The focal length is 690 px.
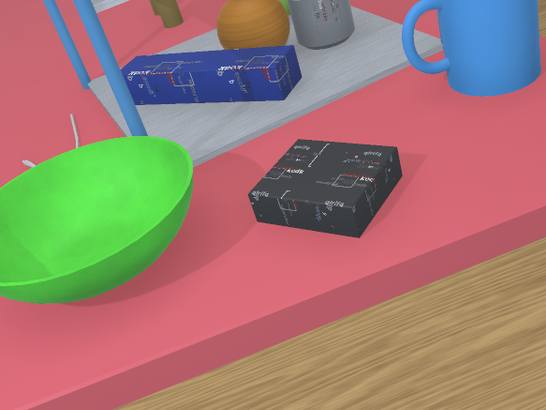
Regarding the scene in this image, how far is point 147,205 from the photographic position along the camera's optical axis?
560 mm

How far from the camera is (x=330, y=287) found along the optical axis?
1.440 feet

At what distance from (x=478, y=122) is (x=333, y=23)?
23.0 centimetres

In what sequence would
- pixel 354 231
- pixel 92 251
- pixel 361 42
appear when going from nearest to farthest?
pixel 354 231, pixel 92 251, pixel 361 42

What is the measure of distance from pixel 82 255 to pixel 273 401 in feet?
3.390

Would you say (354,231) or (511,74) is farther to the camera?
(511,74)

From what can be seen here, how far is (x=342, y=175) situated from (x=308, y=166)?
0.033 meters

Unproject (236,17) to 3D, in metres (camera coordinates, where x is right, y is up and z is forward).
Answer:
(-0.037, 0.190, 0.706)

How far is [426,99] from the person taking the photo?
60.2 centimetres

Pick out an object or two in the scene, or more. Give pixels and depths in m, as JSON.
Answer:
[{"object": "bowl", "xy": [79, 221], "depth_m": 0.569}, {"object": "box", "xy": [213, 76], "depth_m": 0.676}, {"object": "mug", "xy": [481, 36], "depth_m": 0.550}]

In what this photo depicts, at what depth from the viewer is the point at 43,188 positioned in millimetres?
570

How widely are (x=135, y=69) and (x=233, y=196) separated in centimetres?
24.4

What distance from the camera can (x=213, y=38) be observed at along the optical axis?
0.851 metres

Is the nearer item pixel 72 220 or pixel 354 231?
pixel 354 231

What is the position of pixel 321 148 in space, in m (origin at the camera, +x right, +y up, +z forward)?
(0.037, 0.043, 0.527)

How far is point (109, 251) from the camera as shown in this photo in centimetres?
53.1

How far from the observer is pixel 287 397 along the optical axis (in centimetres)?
148.3

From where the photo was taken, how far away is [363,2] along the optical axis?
84.0 centimetres
